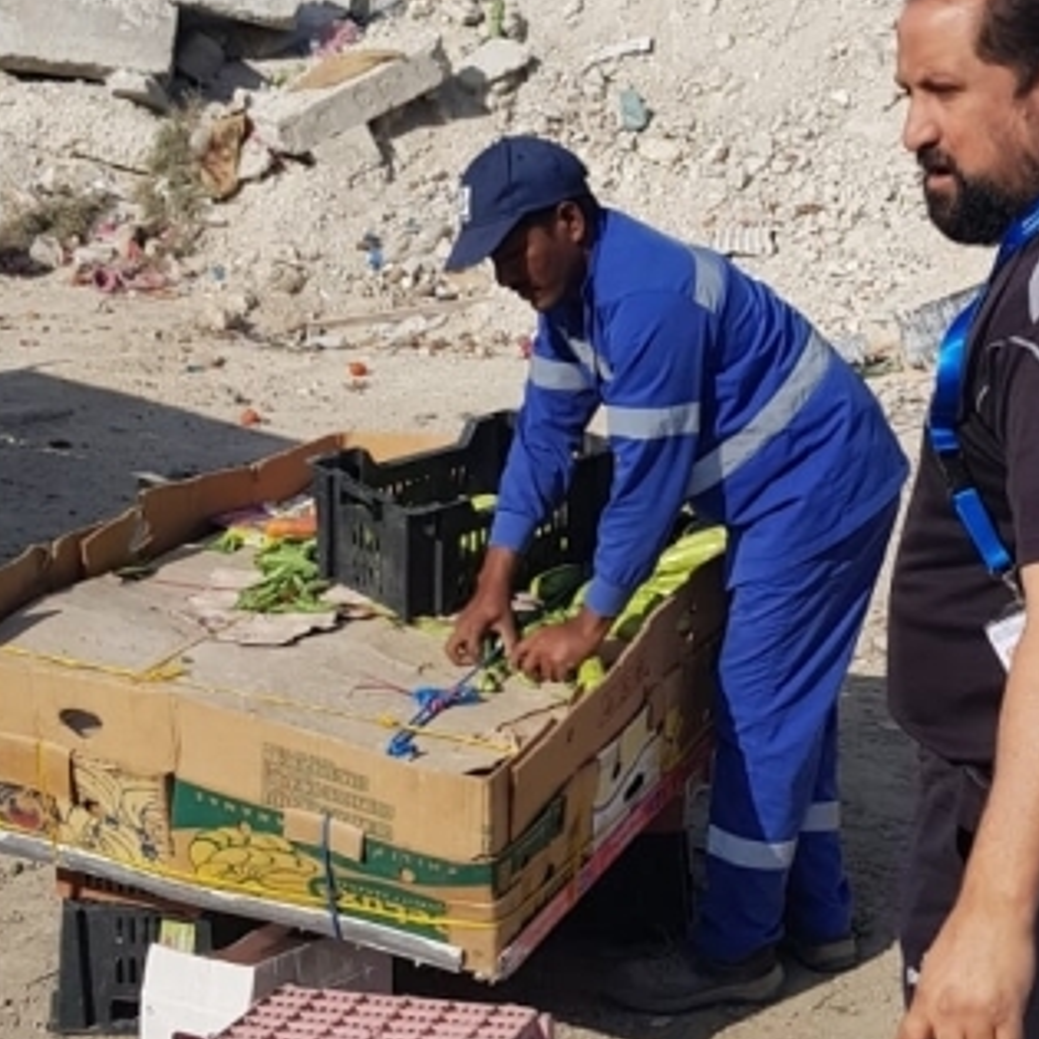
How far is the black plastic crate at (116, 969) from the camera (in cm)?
433.6
